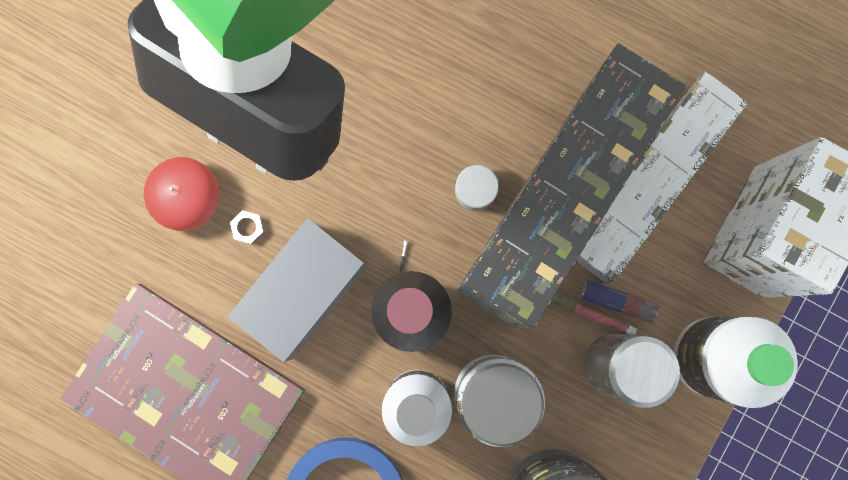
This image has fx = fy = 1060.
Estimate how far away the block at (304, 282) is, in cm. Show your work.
Actual size ≈ 10.2 cm
Endpoints: (258, 340), (337, 242)
Size in the image = √((337 − 258)² + (340 − 242)²) = 126 px
Depth = focal length × actual size / size in the image = 1060 × 10.2 / 126 = 85.8 cm
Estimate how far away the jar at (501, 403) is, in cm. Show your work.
Actual size ≈ 7.6 cm
Endpoints: (485, 355), (515, 444)
Size in the image = √((515 − 485)² + (444 − 355)²) = 94 px
Depth = focal length × actual size / size in the image = 1060 × 7.6 / 94 = 85.7 cm
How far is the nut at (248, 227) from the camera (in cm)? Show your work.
Actual size ≈ 3.0 cm
Endpoints: (230, 222), (264, 232)
Size in the image = √((264 − 230)² + (232 − 222)²) = 35 px
Depth = focal length × actual size / size in the image = 1060 × 3.0 / 35 = 90.9 cm
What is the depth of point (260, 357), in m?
0.92
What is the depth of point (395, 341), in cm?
77.1
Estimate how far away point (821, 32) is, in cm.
94.2
